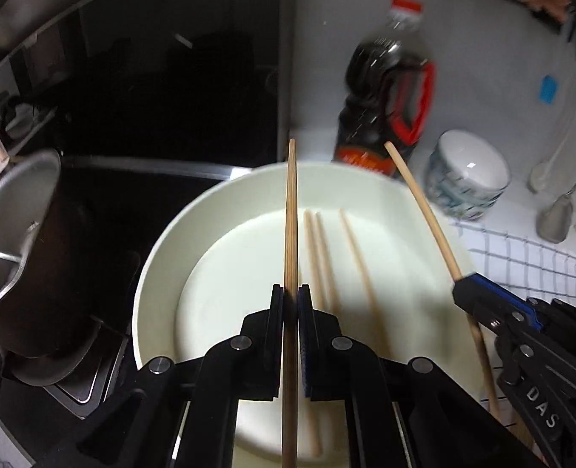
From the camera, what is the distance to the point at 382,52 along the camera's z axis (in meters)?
0.198

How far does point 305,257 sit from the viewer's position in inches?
10.30

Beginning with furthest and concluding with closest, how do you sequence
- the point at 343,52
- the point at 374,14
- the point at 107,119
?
the point at 107,119 → the point at 343,52 → the point at 374,14

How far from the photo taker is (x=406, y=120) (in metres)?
0.255

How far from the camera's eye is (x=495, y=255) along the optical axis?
284 millimetres

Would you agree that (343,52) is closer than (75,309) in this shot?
No

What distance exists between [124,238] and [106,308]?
12.9 cm

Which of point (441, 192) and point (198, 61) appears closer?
point (198, 61)

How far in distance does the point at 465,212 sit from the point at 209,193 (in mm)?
316

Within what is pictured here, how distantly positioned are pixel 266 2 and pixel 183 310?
0.308 metres

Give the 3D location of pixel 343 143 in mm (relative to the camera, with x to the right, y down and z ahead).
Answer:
(65, -106, 291)

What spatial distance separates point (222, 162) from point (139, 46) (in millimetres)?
208

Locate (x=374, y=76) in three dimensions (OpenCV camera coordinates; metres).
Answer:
(0.086, -0.154, 0.214)

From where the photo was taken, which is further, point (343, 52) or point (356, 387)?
point (343, 52)

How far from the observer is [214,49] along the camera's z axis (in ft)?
0.744

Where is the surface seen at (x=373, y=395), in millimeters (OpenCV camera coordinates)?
(22, 42, 56)

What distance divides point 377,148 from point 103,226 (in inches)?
14.83

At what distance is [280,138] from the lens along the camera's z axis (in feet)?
1.063

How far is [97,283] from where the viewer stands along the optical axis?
192 millimetres

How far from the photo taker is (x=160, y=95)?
28.1 centimetres

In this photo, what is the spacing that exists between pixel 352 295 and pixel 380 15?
1.095 ft

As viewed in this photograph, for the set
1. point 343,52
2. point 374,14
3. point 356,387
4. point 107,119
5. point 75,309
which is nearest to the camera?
point 356,387

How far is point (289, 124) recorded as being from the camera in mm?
372
